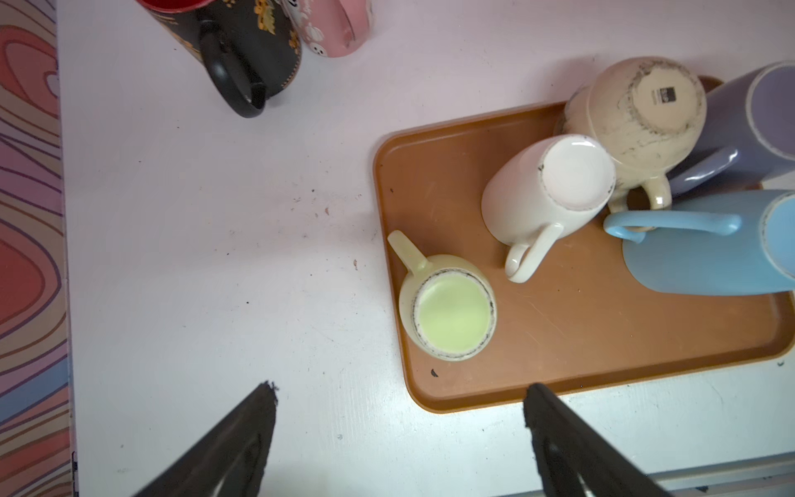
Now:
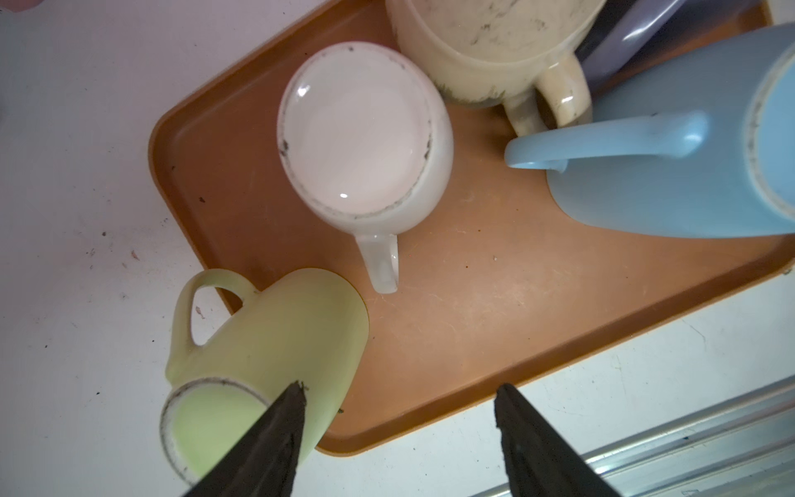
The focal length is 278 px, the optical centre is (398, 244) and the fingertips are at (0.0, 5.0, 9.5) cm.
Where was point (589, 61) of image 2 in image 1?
[671, 181]
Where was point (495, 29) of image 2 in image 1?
[636, 151]
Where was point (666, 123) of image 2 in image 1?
[719, 216]
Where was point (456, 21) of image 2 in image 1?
[617, 142]
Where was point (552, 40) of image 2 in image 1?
[660, 164]
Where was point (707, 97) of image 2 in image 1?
[738, 210]
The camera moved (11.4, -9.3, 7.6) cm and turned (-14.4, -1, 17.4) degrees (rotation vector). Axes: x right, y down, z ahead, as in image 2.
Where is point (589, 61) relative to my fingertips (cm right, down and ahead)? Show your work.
In image 1: (671, 181)
Lens distortion: small
Corrected for the turn = (671, 181) rotated by (14.4, 1, -17.4) degrees = (672, 3)
Parallax in x = 672 - 589 = 83 px
Pixels from centre = 672 - 398 = 274 px
Depth = (focal length * move right - pixels from centre * move ahead) / parallax = (278 * 11.4 - 274 * 7.6) / 83 = (3169.2 - 2082.4) / 83 = 1086.8 / 83 = 13.1 cm
Right of the camera ~ 9.0 cm
Down from the camera ~ -8.1 cm
Offset = (right, down, depth) - fingertips = (9.0, -8.1, 13.1) - (0.0, 5.0, 9.5) = (9.0, -13.1, 3.6) cm
Would the fingertips close on that exact spot? no
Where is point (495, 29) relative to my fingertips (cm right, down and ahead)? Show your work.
In image 1: (636, 151)
Lens distortion: small
Corrected for the turn = (636, 151) rotated by (14.4, 1, -17.4) degrees = (628, -23)
Parallax in x = 628 - 495 = 133 px
Pixels from centre = 628 - 398 = 230 px
Depth = (focal length * move right - pixels from centre * move ahead) / parallax = (278 * 11.4 - 230 * 7.6) / 133 = (3169.2 - 1748) / 133 = 1421.2 / 133 = 10.7 cm
Right of the camera ~ 3.7 cm
Down from the camera ~ -7.7 cm
Offset = (right, down, depth) - fingertips = (3.7, -7.7, 10.7) - (0.0, 5.0, 9.5) = (3.7, -12.7, 1.2) cm
Would the fingertips close on that exact spot? no
